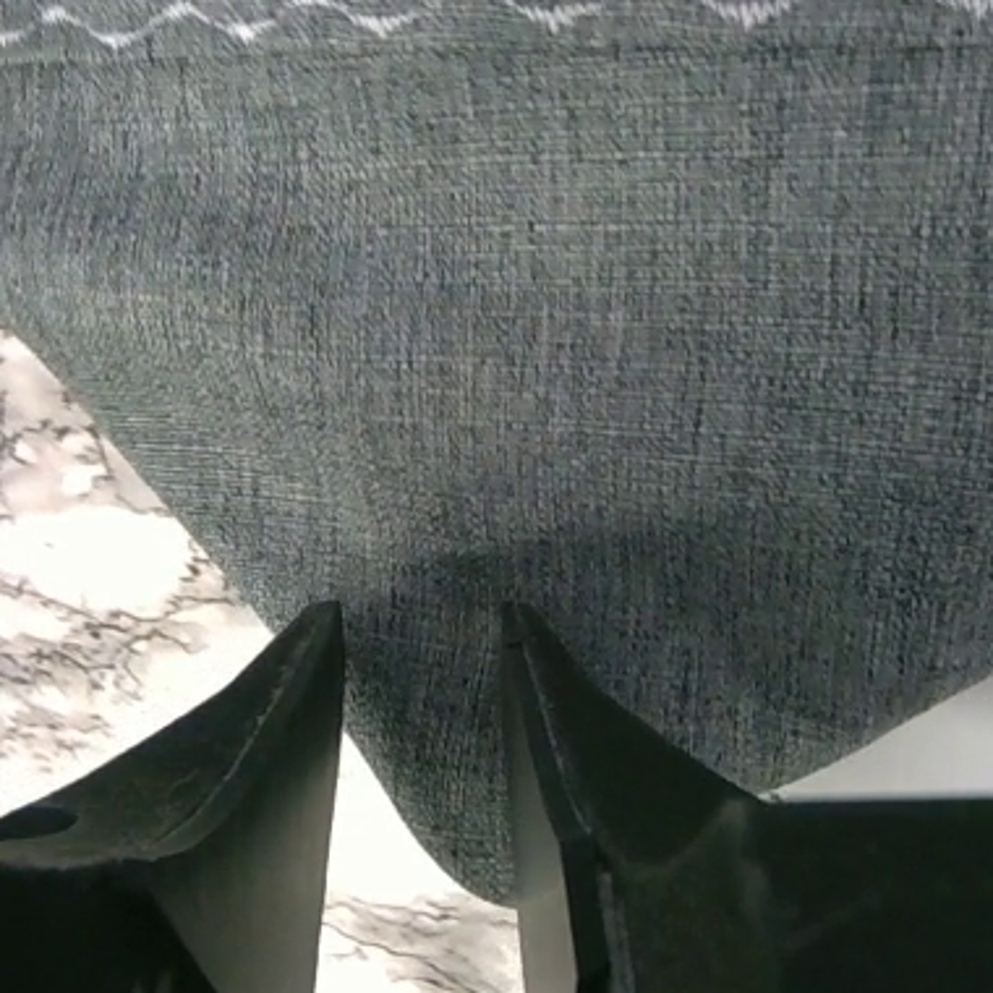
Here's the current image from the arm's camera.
The side of the gripper that the cloth seen at <743, 265> is on is the right.
Along the tool axis, the cloth seen at <743, 265> sits beyond the tool tip by 19 mm.
